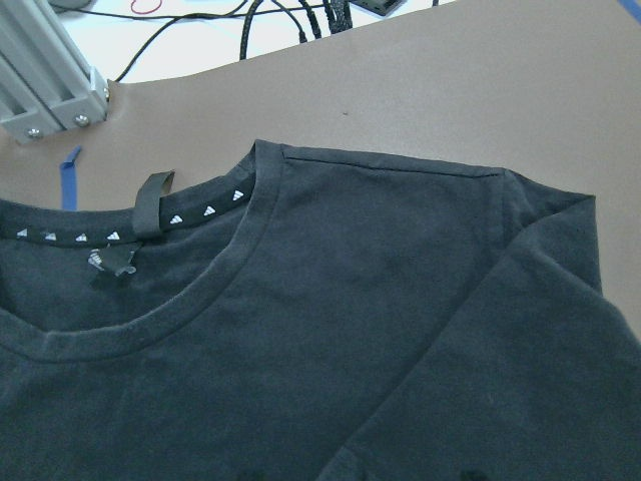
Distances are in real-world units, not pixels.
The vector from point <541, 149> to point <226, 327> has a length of 206 mm.
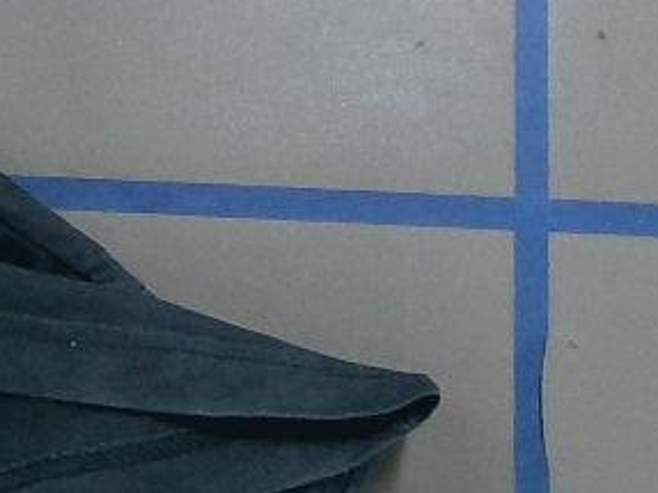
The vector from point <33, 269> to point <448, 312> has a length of 121 mm.
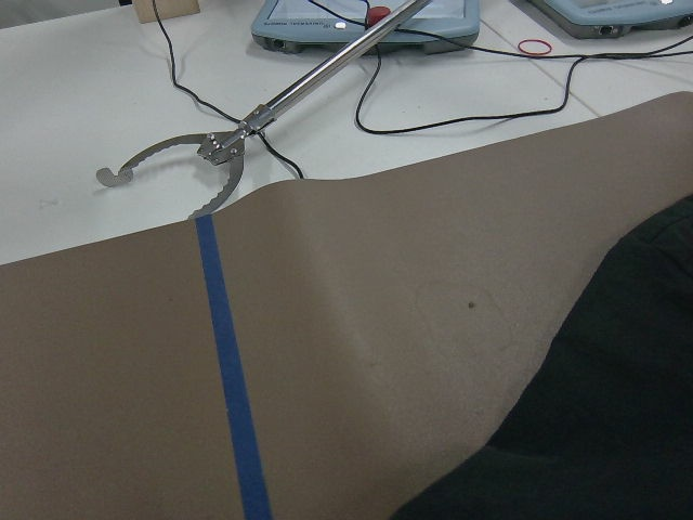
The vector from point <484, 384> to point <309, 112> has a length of 427 mm.
